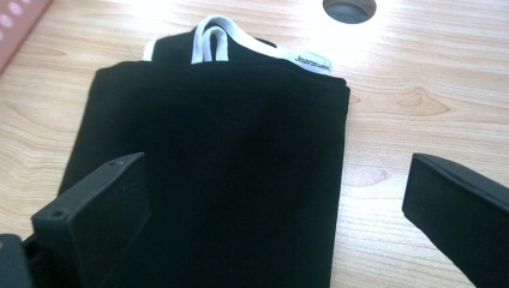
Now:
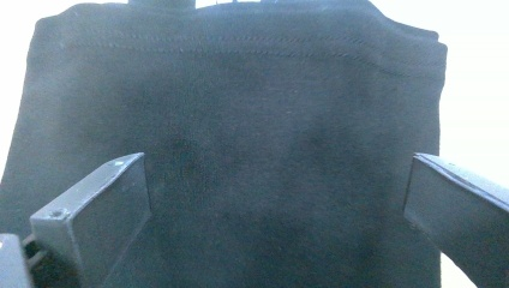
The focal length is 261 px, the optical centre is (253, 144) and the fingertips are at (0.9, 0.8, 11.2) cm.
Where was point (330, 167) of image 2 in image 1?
[261, 157]
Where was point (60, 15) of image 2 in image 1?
[112, 67]
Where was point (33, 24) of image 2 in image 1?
[95, 72]
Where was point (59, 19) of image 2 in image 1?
[111, 70]
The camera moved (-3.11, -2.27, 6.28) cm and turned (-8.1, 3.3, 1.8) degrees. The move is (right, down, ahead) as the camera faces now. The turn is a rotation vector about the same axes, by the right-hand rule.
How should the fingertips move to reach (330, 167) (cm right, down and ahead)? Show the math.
Same point in image 1: (261, 157)
Lens distortion: small
With the camera's turn undone = (261, 157) rotated by (8.1, -3.3, -1.8) degrees = (246, 120)
Parallax in x = 246 - 330 = -84 px
Pixels from centre = 246 - 253 = -7 px
Depth = (focal length * move right - pixels from centre * move ahead) / parallax = (261 * (-3.11) - (-7) * 6.28) / (-84) = (-811.71 - (-43.96)) / (-84) = -767.75 / (-84) = 9.1 cm
Right of the camera = (x - centre x) * depth / focal length = (330 - 253) * 9.1 / 261 = 2.7 cm
Down from the camera = (y - centre y) * depth / focal length = (167 - 144) * 9.1 / 261 = 0.8 cm
From the fingertips = (right, down, depth) - fingertips = (2.7, 0.8, 9.1) - (0.9, 0.8, 11.2) = (1.8, 0.0, -2.1) cm
Would closing now pinch that exact spot? yes
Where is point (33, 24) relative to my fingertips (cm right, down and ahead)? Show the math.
Same point in image 1: (95, 72)
Lens distortion: small
With the camera's turn undone = (95, 72) rotated by (8.1, -3.3, -1.8) degrees = (62, 32)
Parallax in x = 62 - 33 = 29 px
Pixels from centre = 62 - 253 = -191 px
Depth = (focal length * move right - pixels from centre * move ahead) / parallax = (261 * (-3.11) - (-191) * 6.28) / 29 = (-811.71 - (-1199.48)) / 29 = 387.77 / 29 = 13.4 cm
Right of the camera = (x - centre x) * depth / focal length = (33 - 253) * 13.4 / 261 = -11.3 cm
Down from the camera = (y - centre y) * depth / focal length = (24 - 144) * 13.4 / 261 = -6.2 cm
From the fingertips = (right, down, depth) - fingertips = (-11.3, -6.2, 13.4) - (0.9, 0.8, 11.2) = (-12.2, -7.0, 2.2) cm
Would closing now pinch that exact spot? no
